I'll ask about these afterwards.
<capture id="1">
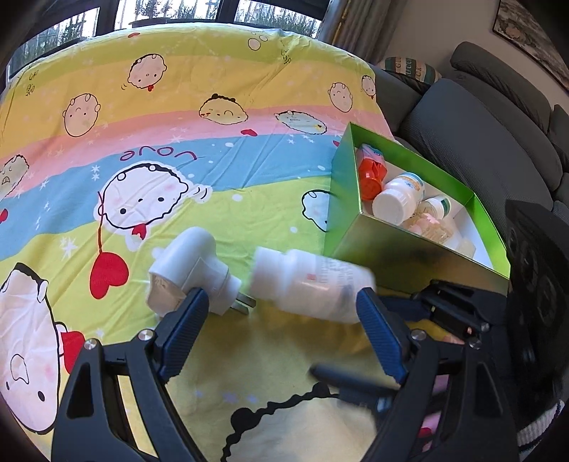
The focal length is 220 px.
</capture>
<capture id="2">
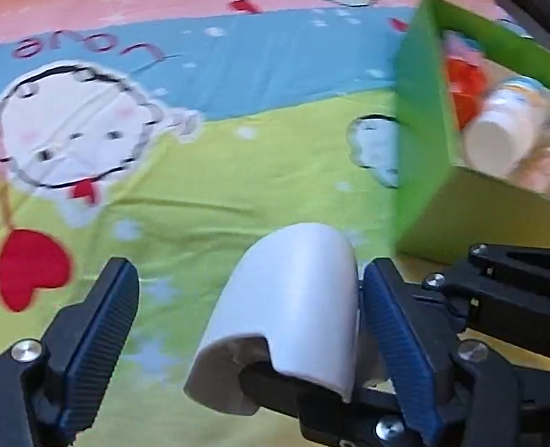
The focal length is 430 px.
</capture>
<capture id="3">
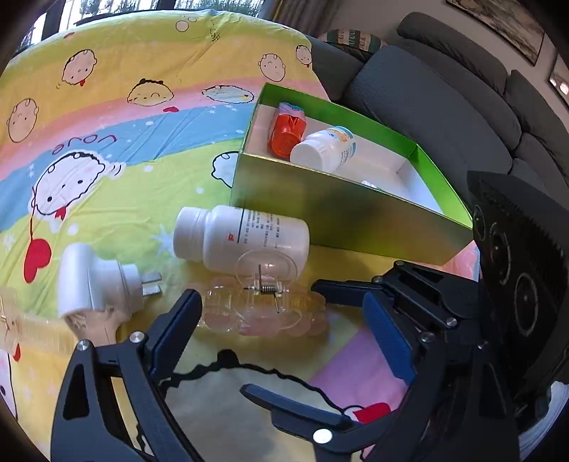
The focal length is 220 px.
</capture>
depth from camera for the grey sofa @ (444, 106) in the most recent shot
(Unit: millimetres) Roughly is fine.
Approximately 505mm.
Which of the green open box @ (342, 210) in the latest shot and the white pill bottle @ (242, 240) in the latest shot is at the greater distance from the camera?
The green open box sits farther back.
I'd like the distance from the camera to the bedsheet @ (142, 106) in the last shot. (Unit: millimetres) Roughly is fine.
Its depth is about 258mm.
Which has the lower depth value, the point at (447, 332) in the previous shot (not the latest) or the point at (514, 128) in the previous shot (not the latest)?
Pretty sure it's the point at (447, 332) in the previous shot (not the latest).
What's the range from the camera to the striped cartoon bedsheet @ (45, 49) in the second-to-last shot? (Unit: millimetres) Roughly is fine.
Estimated at 253mm.
